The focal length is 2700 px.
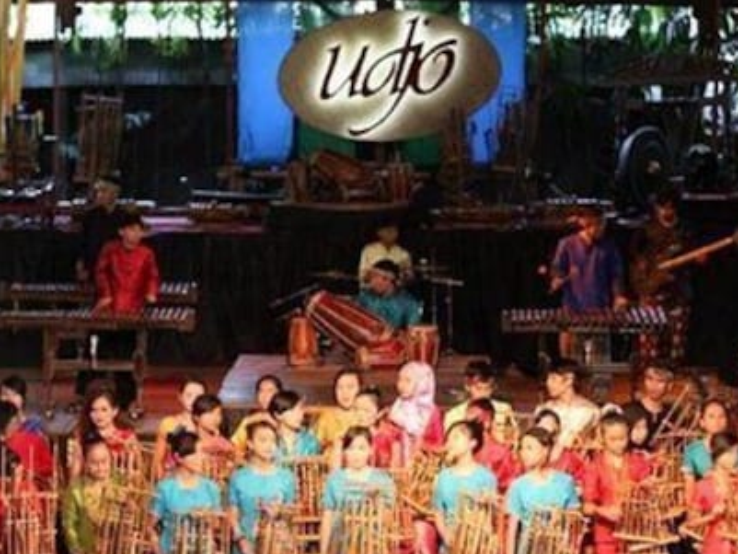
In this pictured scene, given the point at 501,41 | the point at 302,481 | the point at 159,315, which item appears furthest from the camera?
the point at 501,41

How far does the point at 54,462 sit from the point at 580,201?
855 centimetres

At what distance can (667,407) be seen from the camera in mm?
13448

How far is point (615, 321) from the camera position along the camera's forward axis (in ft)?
52.8

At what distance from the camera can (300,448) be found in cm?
1266

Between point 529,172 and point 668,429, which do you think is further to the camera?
point 529,172

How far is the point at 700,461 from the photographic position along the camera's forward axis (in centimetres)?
1235

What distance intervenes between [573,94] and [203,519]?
1244 cm

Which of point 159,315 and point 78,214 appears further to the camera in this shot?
point 78,214

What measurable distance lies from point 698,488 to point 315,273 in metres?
7.00

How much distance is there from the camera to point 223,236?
63.6 ft

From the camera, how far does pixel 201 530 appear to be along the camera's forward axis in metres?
11.7

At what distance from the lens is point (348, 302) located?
632 inches

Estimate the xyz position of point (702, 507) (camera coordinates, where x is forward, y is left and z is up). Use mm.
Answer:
(12061, -1488, -1028)

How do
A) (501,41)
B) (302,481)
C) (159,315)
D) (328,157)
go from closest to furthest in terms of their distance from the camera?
(302,481)
(159,315)
(328,157)
(501,41)

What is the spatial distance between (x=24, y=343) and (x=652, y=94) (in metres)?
6.22

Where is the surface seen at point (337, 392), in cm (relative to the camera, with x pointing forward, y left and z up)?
(1320, 15, -57)

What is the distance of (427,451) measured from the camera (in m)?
12.9

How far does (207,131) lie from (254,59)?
1.80 metres

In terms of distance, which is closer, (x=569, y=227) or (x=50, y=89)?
(x=569, y=227)

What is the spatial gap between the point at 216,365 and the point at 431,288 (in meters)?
1.80

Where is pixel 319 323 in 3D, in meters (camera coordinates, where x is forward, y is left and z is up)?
(15.97, 0.29, -0.27)

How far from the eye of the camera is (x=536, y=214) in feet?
64.6
